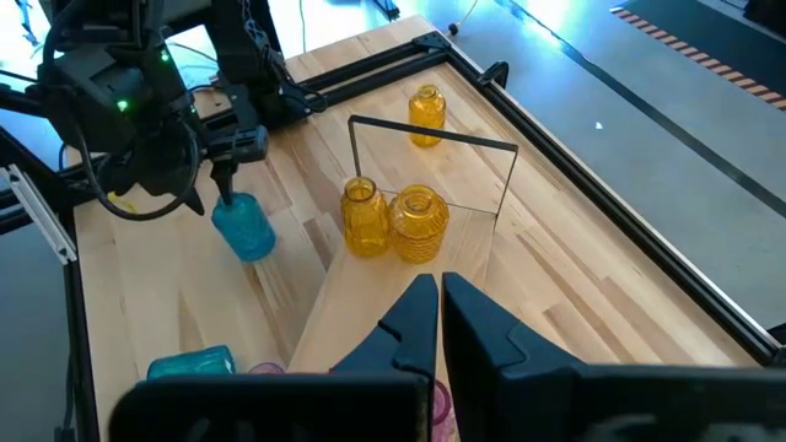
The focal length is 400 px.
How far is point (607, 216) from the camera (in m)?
0.603
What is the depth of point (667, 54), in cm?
215.9
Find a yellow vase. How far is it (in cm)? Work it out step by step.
Position in the image: (364, 204)
Opposite edges: (343, 219), (386, 214)
Size in pixels = sqrt((386 - 343)^2 + (219 - 214)^2) = 43 px
True size: about 5.1 cm
Distance = focal length * true size / size in pixels = 400 * 5.1 / 43 = 47.4 cm
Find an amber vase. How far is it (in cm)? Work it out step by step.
Position in the image: (419, 214)
Opposite edges: (391, 224), (446, 224)
Size in pixels = 446 - 391 = 55 px
True size: about 6.4 cm
Distance = focal length * true size / size in pixels = 400 * 6.4 / 55 = 46.5 cm
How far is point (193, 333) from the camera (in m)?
0.524
